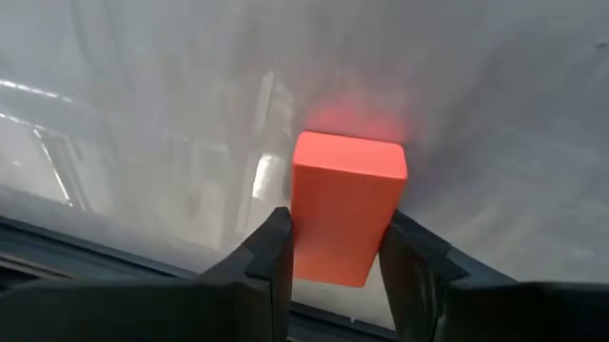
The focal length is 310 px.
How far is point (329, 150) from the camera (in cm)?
7.8
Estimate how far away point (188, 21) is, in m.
0.064
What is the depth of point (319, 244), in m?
0.096
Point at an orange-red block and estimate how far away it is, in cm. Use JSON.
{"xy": [349, 175], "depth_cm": 7.6}
